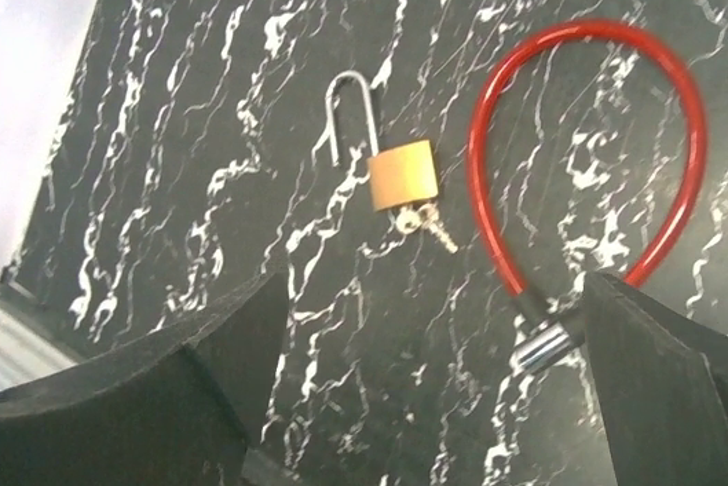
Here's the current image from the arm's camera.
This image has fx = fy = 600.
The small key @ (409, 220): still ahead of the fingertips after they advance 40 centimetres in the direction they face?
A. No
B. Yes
A.
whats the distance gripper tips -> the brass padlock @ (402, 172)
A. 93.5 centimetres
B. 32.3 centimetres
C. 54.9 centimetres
B.
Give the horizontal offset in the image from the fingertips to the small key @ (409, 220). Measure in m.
left by 0.016 metres
